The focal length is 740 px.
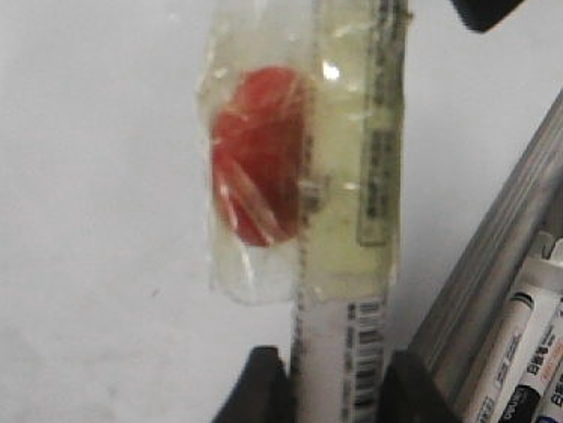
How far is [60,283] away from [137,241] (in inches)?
0.97

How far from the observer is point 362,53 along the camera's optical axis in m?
0.103

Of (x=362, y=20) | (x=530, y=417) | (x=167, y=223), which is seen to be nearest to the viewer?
(x=362, y=20)

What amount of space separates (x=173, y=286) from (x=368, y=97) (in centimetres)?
12.4

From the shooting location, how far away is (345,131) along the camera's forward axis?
0.338ft

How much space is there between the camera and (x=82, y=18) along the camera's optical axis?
24.2cm

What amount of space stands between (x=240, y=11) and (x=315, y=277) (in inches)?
3.15

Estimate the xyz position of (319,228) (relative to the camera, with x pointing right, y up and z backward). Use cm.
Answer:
(0.5, -0.2, -10.4)

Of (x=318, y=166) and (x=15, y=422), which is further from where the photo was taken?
(x=15, y=422)

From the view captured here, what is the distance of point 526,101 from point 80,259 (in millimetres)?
215

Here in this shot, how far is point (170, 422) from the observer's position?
0.196 m

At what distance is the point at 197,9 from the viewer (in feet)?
0.872

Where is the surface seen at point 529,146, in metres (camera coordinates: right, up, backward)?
(0.107, 0.028, -0.314)

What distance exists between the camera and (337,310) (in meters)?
0.104

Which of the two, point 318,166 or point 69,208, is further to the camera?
point 69,208

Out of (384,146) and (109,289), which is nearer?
(384,146)

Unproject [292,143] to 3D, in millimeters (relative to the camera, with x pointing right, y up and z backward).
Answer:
(2, 10, -105)

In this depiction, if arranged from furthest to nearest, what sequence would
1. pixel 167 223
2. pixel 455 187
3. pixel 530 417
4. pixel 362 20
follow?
pixel 530 417 > pixel 455 187 > pixel 167 223 > pixel 362 20

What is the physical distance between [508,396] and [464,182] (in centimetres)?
16.8

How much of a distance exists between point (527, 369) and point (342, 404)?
0.341 m

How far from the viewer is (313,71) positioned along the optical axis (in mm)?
105

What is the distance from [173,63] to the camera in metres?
0.250

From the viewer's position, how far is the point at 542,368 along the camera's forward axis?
413 mm
